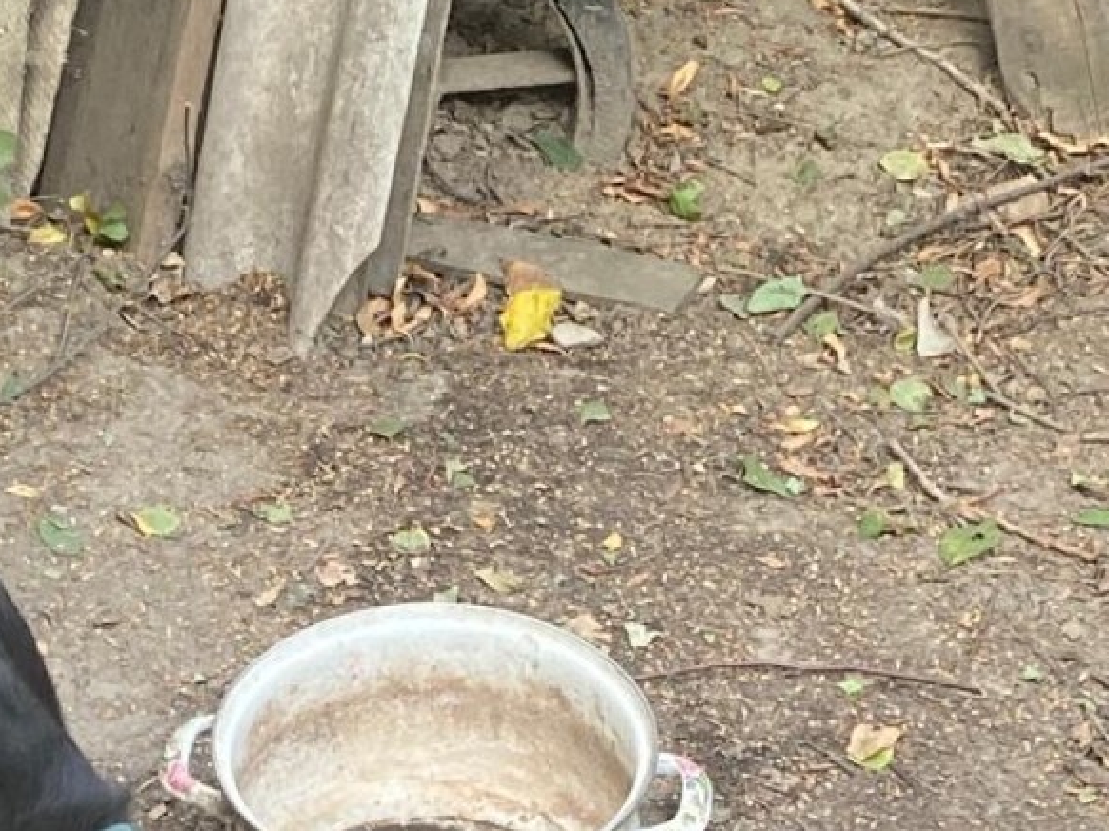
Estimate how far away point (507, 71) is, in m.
5.46
